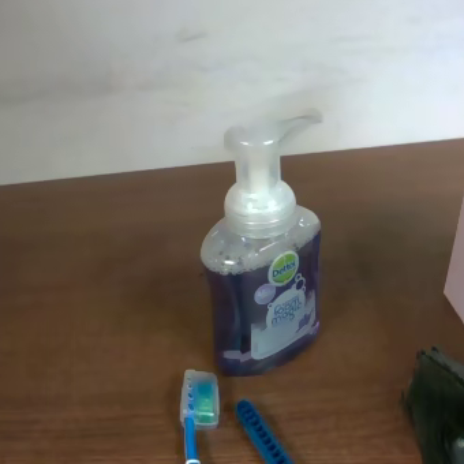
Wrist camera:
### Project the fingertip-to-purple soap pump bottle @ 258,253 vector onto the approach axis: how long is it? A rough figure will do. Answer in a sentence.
Looking down the gripper's axis, the fingertips are behind the purple soap pump bottle @ 258,253 by 15 cm.

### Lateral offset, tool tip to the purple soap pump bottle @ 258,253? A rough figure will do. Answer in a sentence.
The TCP must translate sideways to align with the purple soap pump bottle @ 258,253, by 4 cm right.

